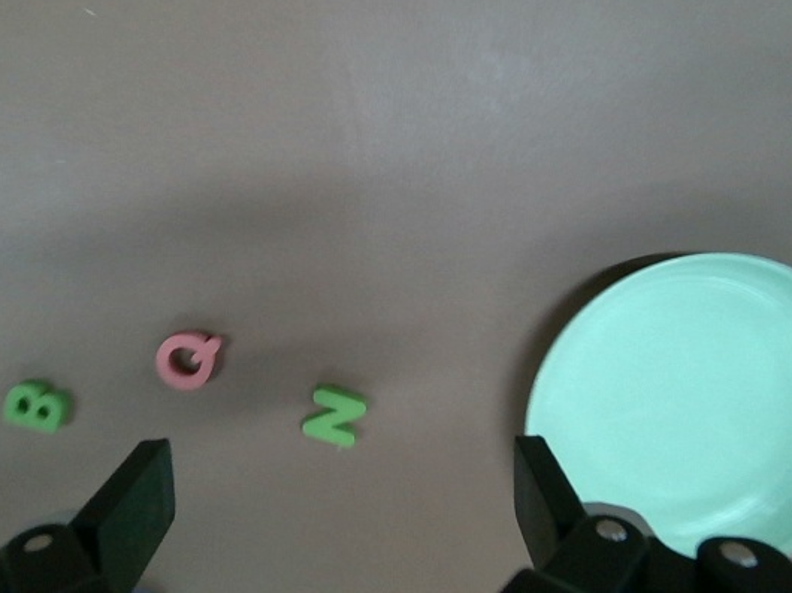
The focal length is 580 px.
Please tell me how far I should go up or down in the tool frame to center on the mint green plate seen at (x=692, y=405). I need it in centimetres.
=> down 6.2 cm
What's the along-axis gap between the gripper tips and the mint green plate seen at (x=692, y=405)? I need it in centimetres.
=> 17.3 cm
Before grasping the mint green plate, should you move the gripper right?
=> yes
